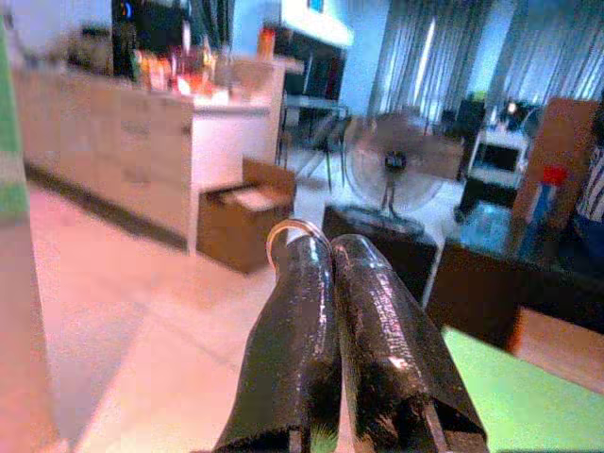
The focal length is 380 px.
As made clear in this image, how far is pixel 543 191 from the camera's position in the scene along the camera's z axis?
1.02 metres

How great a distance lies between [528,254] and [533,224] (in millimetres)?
217

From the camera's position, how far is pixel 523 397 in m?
0.45

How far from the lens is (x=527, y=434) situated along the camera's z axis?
0.40 metres

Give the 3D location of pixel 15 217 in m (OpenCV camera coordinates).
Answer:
(-0.437, -0.007, 0.581)

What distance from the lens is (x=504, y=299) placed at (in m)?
0.85

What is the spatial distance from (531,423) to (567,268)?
52.6 cm

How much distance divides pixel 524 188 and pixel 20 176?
1.16 meters

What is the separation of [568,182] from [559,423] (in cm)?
79.0

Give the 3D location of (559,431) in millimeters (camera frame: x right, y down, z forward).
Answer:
(278, 227, 414)

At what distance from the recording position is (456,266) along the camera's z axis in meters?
0.88

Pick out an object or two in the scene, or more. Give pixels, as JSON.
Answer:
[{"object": "metal key ring", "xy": [293, 229]}]

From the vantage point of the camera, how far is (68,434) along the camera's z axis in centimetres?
85.7

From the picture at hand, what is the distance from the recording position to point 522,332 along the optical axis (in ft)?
2.52

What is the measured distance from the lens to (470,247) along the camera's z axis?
2.816 feet
